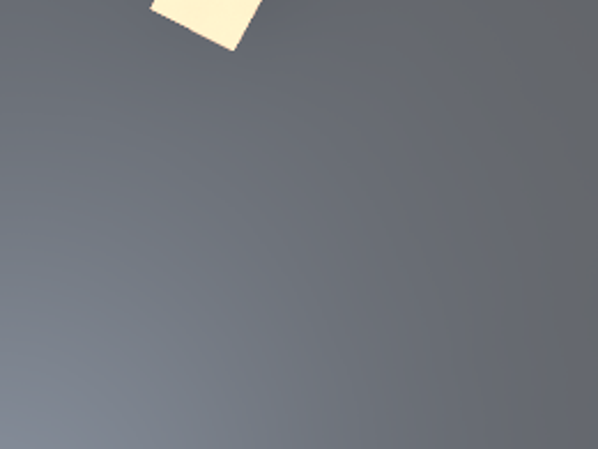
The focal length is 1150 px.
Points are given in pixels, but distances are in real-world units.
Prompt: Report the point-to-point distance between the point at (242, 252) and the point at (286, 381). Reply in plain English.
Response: distance from the point at (242, 252) to the point at (286, 381) is roughly 0.046 m

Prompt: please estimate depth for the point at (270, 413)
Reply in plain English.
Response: Relative to the camera, the point at (270, 413) sits at a depth of 0.367 m.

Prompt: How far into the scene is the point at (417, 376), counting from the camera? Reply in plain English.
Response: The point at (417, 376) is at a depth of 0.362 m.

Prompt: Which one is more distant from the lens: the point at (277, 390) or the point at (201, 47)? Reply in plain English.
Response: Of the pair the point at (277, 390) and the point at (201, 47), the one farther out is the point at (277, 390).

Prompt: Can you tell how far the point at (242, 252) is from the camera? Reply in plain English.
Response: The distance between the camera and the point at (242, 252) comes out to 0.343 m.

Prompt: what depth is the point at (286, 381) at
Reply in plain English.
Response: From the viewpoint of this photo, the point at (286, 381) is 0.362 m away.

